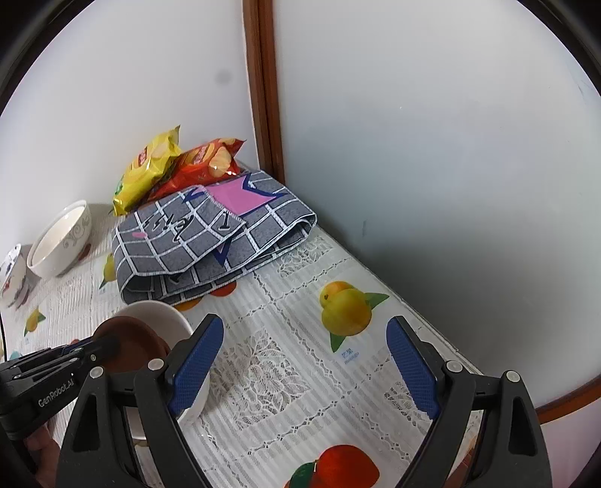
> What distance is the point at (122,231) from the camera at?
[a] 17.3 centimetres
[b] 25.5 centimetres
b
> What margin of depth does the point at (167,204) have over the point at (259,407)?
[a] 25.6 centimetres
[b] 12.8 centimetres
b
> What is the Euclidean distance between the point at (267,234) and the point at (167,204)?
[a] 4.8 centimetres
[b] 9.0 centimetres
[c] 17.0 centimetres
c
